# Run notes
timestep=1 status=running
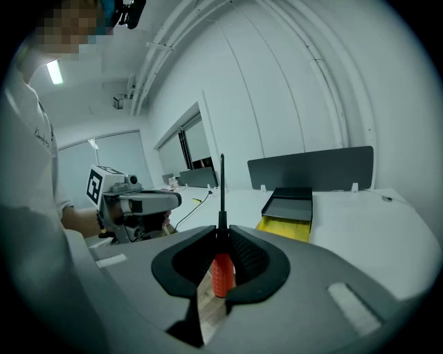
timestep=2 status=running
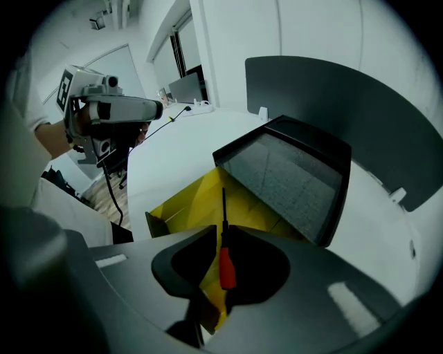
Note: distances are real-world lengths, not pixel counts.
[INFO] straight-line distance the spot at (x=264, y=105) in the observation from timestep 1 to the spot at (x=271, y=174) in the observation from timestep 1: 510 millimeters.
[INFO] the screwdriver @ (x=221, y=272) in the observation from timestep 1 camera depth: 99 millimeters.
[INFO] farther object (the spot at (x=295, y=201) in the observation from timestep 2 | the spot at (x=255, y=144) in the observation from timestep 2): The spot at (x=255, y=144) in the observation from timestep 2.
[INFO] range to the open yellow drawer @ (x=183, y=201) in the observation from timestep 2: 188 millimeters.
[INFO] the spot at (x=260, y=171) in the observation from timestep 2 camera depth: 160 millimeters.
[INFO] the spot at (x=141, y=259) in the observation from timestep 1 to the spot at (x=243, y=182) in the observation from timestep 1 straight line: 973 millimeters.
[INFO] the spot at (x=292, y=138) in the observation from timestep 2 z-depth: 181 millimeters.
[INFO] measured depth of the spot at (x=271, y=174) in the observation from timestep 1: 673 millimeters.
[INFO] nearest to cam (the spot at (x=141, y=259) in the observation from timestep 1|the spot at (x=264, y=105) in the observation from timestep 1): The spot at (x=141, y=259) in the observation from timestep 1.
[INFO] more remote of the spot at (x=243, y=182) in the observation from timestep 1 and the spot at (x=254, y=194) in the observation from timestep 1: The spot at (x=243, y=182) in the observation from timestep 1.
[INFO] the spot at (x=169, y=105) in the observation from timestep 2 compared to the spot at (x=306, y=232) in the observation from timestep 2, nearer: The spot at (x=306, y=232) in the observation from timestep 2.
